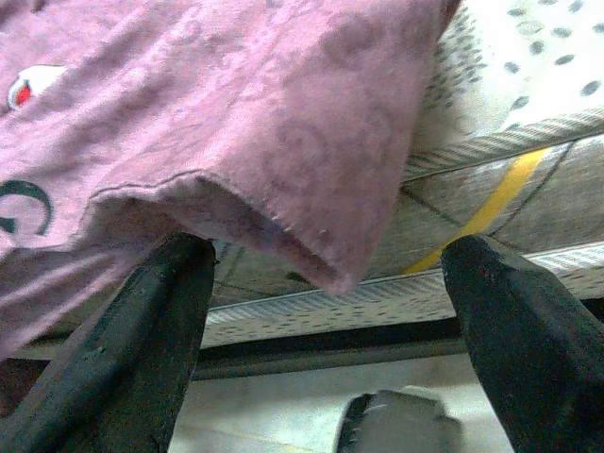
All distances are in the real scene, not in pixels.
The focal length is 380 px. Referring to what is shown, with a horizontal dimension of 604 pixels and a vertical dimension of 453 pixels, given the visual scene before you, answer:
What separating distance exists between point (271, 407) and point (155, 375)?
583 mm

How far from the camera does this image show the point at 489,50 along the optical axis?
182 mm

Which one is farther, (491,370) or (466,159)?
(466,159)

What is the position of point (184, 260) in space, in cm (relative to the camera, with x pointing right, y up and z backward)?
(-2.4, -0.8, -7.9)

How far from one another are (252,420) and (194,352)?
58.3 centimetres

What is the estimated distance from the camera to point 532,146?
155mm

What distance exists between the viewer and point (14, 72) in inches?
11.54

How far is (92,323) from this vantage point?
0.064 meters

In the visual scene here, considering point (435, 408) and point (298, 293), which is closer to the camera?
point (298, 293)

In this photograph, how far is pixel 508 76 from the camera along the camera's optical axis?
17.3 cm

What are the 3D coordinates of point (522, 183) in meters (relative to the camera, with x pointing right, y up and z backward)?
(0.090, 0.016, -0.157)

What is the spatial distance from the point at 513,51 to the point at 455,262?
13.4cm

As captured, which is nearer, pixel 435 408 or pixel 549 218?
pixel 549 218

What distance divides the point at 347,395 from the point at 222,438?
219 mm

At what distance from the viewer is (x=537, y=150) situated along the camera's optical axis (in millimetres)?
154

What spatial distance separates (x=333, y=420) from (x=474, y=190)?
1.587ft

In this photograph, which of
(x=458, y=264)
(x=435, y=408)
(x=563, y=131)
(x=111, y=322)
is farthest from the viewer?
(x=435, y=408)

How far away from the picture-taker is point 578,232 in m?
0.164

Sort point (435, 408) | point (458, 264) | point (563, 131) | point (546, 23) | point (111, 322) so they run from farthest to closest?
point (435, 408) → point (546, 23) → point (563, 131) → point (458, 264) → point (111, 322)

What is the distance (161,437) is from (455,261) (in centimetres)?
7.5

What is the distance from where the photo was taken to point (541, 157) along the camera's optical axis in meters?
0.153

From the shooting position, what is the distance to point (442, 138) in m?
0.171

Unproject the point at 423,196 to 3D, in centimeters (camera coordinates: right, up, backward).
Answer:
(5.2, 1.1, -16.7)
